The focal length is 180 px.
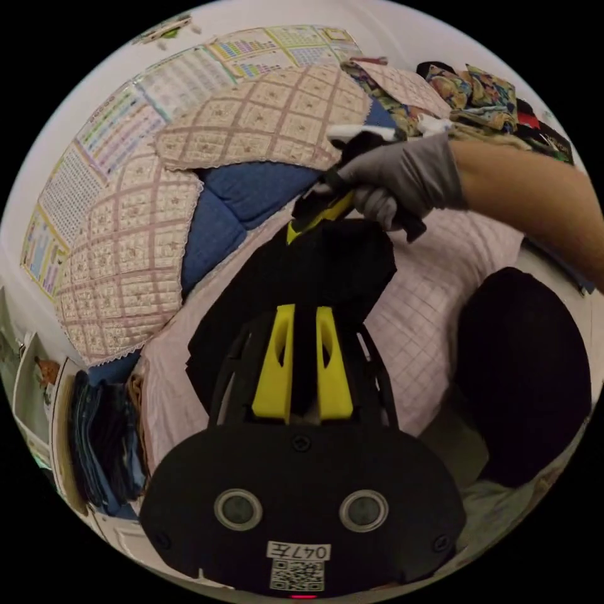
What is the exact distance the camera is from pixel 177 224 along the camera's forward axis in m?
0.61

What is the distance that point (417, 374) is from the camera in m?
0.21

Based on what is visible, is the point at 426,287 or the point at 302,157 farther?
the point at 302,157

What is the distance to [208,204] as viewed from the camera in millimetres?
674

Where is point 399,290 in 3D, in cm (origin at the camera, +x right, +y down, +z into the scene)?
(18.3, -3.0, 30.7)

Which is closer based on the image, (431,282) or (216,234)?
(431,282)

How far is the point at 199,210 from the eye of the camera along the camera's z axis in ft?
2.13

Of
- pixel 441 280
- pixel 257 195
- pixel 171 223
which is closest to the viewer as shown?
pixel 441 280

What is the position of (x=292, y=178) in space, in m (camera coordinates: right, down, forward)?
(-0.049, -0.610, 0.716)

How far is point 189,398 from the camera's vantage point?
402 mm

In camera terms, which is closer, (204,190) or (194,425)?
(194,425)

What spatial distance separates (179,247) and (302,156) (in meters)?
0.69

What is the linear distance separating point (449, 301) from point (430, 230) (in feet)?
0.66

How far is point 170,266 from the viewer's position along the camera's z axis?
0.64m

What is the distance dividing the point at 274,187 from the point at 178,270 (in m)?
0.58

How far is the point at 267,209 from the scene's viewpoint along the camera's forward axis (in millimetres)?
782

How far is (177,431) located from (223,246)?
2.484ft

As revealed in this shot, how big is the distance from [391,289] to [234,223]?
0.77 m

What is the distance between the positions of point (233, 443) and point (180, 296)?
2.821ft

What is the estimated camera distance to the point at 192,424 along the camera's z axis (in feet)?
1.14

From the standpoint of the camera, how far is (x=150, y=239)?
0.57 m

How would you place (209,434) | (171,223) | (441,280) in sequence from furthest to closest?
1. (171,223)
2. (441,280)
3. (209,434)

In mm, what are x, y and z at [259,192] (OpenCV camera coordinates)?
(-204, -534, 714)
